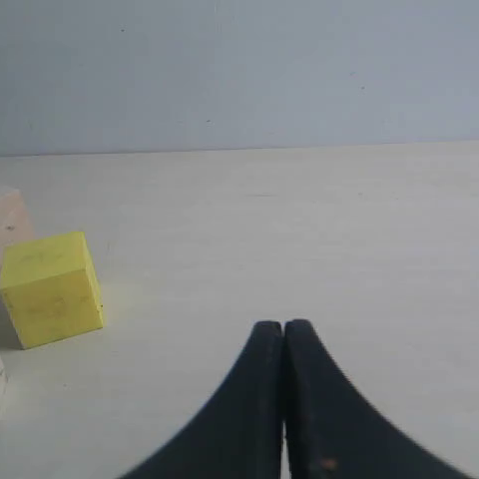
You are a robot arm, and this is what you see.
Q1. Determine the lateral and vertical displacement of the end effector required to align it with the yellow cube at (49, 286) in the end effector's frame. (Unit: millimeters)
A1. Left 165 mm, down 98 mm

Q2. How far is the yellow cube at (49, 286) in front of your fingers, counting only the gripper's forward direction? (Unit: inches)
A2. Around 8.8 in

